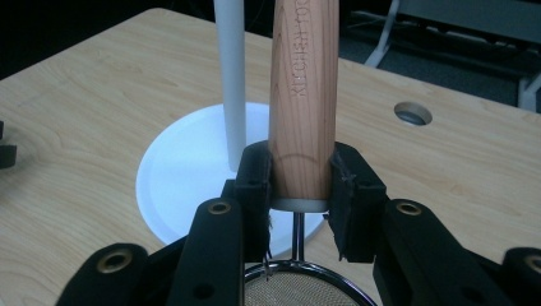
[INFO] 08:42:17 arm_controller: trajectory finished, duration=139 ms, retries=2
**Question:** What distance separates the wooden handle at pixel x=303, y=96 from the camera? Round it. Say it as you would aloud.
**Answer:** Nine centimetres

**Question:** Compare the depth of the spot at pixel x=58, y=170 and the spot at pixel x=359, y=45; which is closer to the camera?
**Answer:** The spot at pixel x=58, y=170

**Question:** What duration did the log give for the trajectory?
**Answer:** 139 ms

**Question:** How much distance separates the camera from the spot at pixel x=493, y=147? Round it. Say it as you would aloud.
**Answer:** Thirty-three centimetres

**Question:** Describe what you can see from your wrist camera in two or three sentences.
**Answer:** My black gripper fingers are closed around the wooden handle of a kitchen tool with a metal rim and fine mesh, which looks like a strainer. Behind it, a white pole rises from a flat white base on a light wood-coloured table. The table also has a hole in its top, and the area beyond it is dark.

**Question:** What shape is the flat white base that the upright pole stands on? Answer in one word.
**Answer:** Round

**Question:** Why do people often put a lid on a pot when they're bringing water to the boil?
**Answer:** A lid traps heat and steam, so the water boils sooner and less energy is wasted.

